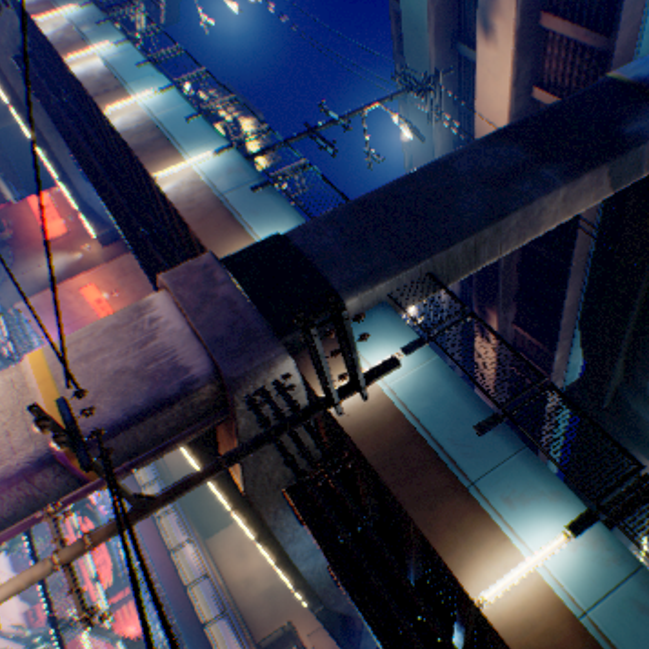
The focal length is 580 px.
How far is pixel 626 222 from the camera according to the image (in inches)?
810

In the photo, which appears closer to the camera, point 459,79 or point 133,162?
point 133,162

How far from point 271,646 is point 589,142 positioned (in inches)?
1930

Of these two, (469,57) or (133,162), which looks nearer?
(133,162)

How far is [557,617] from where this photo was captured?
8.06 m

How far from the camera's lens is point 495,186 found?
14434 millimetres

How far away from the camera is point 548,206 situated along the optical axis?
47.0ft

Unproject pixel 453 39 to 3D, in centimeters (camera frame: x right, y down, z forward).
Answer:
(599, -1271, 2731)

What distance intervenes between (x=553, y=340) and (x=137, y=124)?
22736 mm

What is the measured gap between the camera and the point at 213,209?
1713 cm

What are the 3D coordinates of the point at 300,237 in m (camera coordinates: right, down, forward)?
(-0.46, -2.01, 14.47)

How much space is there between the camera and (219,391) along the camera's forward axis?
40.1 ft

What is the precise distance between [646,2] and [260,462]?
19.2 metres

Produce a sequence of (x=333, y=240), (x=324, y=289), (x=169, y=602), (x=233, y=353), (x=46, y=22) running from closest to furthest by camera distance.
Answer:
1. (x=233, y=353)
2. (x=324, y=289)
3. (x=333, y=240)
4. (x=46, y=22)
5. (x=169, y=602)

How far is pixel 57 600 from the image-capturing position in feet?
103

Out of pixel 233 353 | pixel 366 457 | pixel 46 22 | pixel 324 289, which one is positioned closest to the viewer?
pixel 366 457

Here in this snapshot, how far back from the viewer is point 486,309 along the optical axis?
1309 inches

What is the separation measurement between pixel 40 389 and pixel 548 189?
12.1 metres

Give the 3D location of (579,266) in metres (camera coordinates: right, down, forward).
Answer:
(12.37, -2.82, 27.17)

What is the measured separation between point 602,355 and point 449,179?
14932mm

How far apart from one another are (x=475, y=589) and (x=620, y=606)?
225cm

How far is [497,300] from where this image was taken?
31.7 metres

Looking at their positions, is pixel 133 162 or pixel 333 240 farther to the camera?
pixel 133 162
